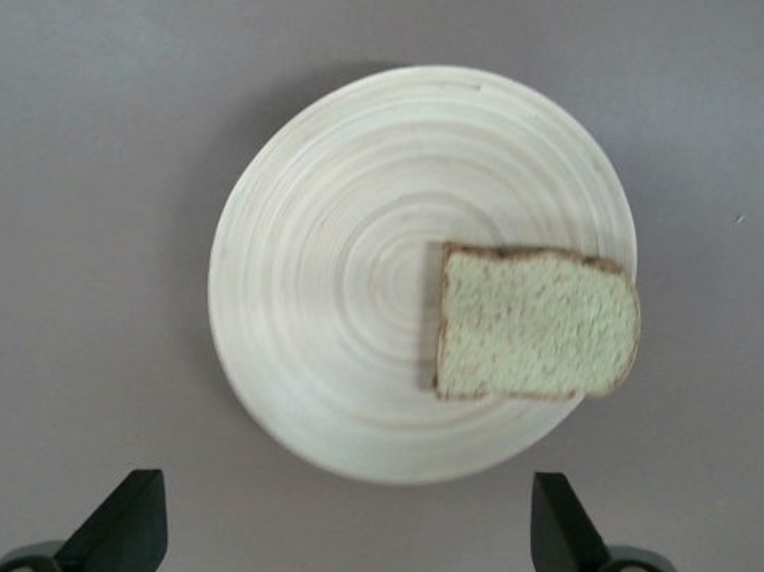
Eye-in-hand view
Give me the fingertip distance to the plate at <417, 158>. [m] 0.297 metres.
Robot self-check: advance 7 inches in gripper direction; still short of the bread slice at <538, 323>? Yes.
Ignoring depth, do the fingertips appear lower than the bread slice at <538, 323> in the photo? Yes.
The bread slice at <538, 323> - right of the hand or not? Yes.
